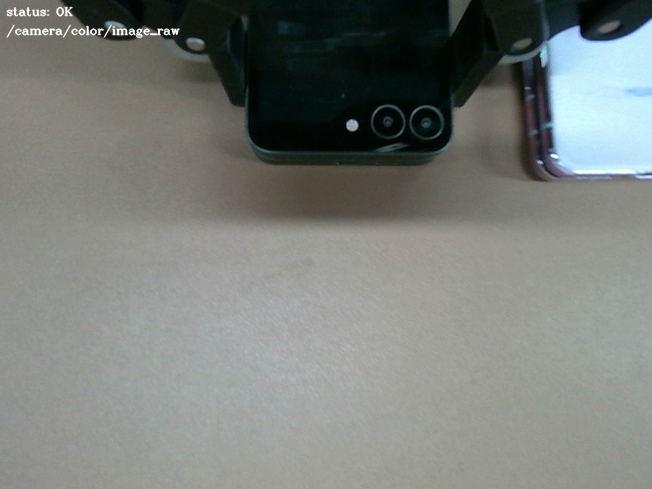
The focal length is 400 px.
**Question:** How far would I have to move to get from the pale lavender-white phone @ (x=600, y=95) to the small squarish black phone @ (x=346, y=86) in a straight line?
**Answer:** 0.092 metres

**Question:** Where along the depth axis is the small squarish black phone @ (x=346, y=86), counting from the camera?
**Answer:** 0.126 metres

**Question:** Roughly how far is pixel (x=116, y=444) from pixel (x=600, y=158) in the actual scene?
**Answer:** 0.194 metres

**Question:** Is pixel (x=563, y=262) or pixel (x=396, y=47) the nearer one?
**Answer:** Pixel (x=396, y=47)

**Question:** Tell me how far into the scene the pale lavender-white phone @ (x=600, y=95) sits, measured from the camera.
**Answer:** 0.139 metres

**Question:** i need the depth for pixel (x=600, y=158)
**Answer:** 0.136 metres

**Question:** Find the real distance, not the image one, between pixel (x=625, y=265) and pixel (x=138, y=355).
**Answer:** 0.183 metres

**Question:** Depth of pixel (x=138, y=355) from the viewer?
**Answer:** 0.136 metres

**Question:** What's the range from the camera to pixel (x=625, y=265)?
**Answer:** 0.150 metres

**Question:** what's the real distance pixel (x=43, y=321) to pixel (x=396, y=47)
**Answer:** 0.151 metres

